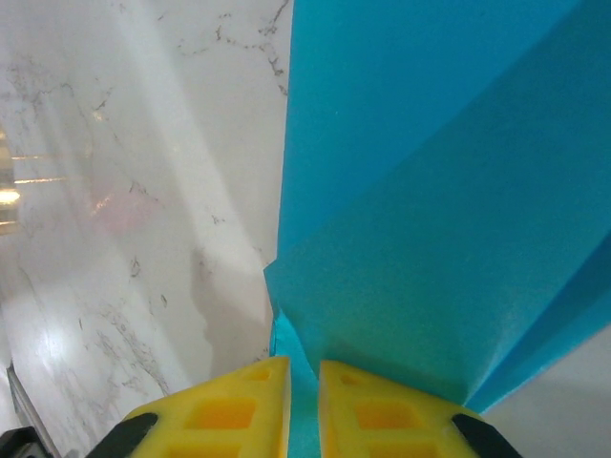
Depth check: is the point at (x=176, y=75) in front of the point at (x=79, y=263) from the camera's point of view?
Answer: yes
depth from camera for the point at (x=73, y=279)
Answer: 23.6 centimetres
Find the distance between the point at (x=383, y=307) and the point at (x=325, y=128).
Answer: 3.8 centimetres
